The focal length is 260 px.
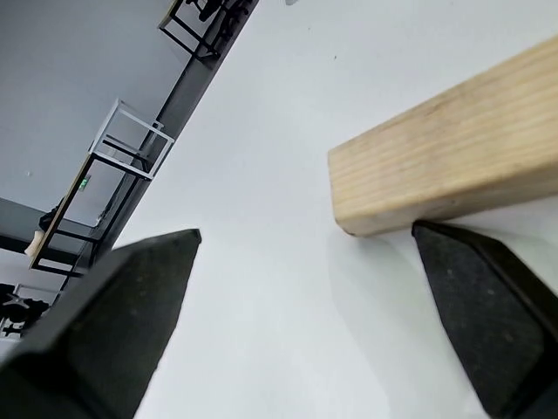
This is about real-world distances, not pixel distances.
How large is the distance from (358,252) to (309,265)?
1.08 inches

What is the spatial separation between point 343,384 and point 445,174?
8.3 centimetres

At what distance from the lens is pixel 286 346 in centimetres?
12.4

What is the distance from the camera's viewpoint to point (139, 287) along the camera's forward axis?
6.4 centimetres

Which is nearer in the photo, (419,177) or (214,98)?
(419,177)

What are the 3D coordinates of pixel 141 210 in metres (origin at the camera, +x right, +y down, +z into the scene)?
(-0.218, -0.019, 0.388)

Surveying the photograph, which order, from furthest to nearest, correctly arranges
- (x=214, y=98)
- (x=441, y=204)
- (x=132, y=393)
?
(x=214, y=98)
(x=441, y=204)
(x=132, y=393)

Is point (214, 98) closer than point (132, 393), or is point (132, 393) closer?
point (132, 393)

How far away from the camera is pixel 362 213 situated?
99mm

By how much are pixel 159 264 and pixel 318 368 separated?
0.08 metres

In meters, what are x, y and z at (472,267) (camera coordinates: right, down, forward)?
(0.045, 0.011, 0.065)

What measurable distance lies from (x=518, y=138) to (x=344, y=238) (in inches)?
2.78

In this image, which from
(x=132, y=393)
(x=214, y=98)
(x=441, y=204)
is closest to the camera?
(x=132, y=393)

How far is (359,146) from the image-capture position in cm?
10.9

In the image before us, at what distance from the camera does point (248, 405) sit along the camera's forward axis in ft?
0.41

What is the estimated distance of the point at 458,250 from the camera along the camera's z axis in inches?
2.73

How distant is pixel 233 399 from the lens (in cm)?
13.4

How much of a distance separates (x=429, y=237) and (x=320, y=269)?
0.06m

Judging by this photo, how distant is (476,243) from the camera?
0.07 metres

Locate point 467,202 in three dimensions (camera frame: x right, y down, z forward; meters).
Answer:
(0.057, -0.007, 0.084)

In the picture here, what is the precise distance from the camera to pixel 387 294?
0.10 meters

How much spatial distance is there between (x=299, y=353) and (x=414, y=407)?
0.161ft

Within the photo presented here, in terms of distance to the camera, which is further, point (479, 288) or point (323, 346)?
point (323, 346)
